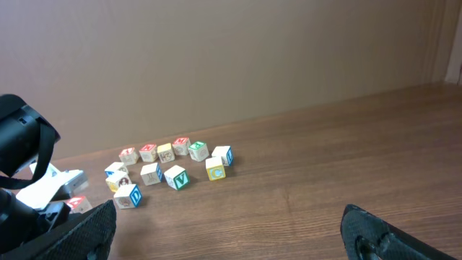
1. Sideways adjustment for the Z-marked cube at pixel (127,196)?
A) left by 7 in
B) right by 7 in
A)
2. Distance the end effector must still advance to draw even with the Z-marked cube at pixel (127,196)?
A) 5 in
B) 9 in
B)
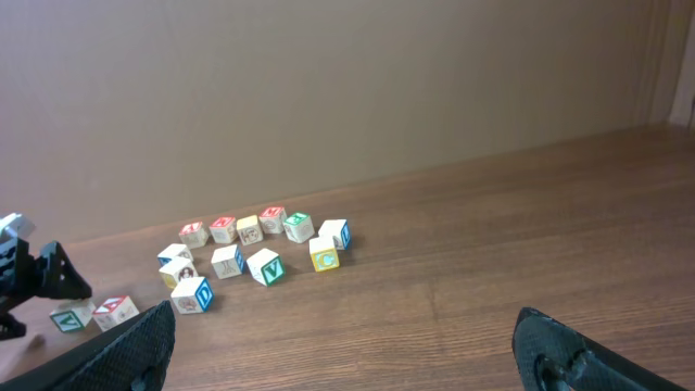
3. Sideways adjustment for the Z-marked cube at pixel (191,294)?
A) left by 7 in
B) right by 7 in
A)
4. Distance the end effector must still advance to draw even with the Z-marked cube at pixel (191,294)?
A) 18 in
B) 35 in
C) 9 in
C)
